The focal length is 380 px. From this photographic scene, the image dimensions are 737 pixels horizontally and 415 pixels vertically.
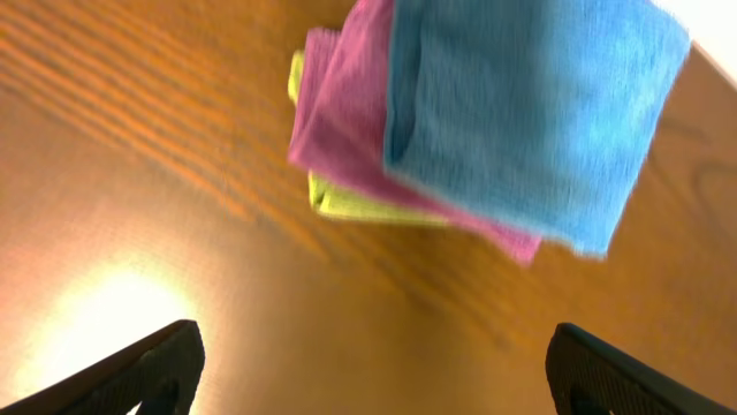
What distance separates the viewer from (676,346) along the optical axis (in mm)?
392

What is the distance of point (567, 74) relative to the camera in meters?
0.191

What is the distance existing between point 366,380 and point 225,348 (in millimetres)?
110

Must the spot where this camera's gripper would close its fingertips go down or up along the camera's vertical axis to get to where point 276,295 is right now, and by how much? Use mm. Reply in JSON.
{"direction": "down", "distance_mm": 28}

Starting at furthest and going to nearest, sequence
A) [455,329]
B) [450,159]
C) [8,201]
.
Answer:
1. [455,329]
2. [8,201]
3. [450,159]

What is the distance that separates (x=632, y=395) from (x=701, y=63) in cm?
46.3

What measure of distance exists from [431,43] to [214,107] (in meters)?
0.146

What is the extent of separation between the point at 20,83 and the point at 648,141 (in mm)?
362

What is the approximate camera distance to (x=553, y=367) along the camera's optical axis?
0.091m

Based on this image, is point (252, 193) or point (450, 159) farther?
point (252, 193)

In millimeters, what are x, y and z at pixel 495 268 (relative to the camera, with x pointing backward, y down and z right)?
(-318, 51, 106)

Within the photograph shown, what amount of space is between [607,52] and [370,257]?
194 mm

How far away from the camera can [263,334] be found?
10.44 inches

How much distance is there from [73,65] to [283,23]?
12.9 cm

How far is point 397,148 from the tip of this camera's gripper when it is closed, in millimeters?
104

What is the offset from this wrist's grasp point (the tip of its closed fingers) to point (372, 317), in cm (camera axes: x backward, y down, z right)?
(-19.3, 5.0, 0.2)

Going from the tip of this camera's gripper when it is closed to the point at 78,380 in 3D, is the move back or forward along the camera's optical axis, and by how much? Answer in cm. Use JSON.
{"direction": "back", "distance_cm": 3.2}

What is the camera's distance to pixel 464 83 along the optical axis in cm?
18.8

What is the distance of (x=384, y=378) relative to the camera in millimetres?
295

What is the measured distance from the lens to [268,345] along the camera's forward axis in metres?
0.267

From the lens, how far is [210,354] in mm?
256

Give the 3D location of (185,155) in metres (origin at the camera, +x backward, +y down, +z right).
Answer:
(-0.243, -0.035, -0.121)

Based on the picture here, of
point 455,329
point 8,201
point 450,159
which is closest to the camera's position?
point 450,159

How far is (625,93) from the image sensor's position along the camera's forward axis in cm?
19.6

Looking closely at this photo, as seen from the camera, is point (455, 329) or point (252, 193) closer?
point (252, 193)

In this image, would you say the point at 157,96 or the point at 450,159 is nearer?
the point at 450,159

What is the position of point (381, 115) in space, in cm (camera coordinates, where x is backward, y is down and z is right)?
(-19.3, -4.8, 0.5)
